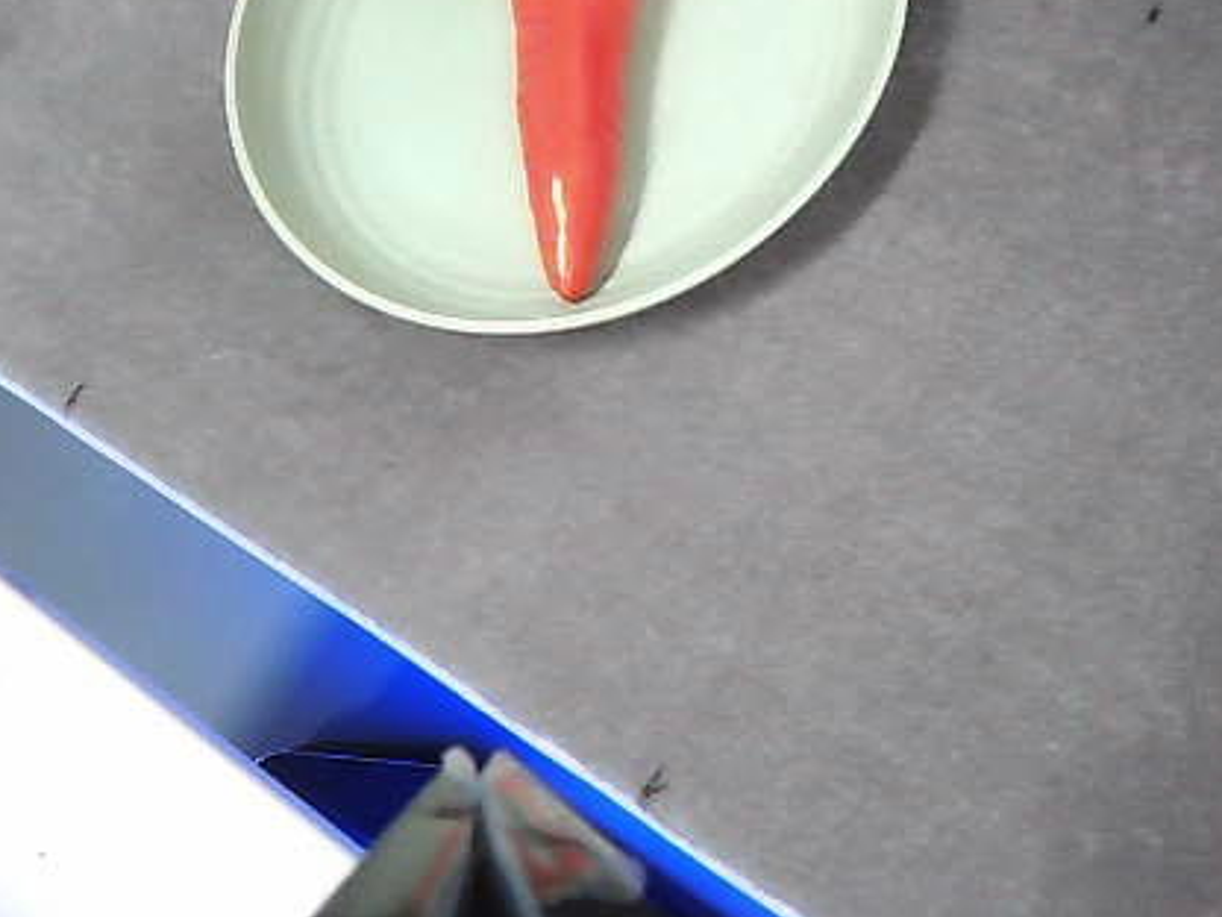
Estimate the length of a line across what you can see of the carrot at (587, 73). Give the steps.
True size ≈ 3.1 cm
Edges: (515, 73), (627, 73)
Size in pixels = 627 − 515 = 112 px
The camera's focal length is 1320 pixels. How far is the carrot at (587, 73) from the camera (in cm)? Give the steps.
Depth = focal length × true size ÷ size in pixels = 1320 × 3.1 ÷ 112 = 36.5 cm
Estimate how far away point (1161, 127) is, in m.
0.347
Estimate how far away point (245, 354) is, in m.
0.405
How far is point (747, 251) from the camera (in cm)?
35.3
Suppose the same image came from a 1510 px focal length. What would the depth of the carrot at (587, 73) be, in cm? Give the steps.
Depth = focal length × true size ÷ size in pixels = 1510 × 3.1 ÷ 112 = 41.8 cm
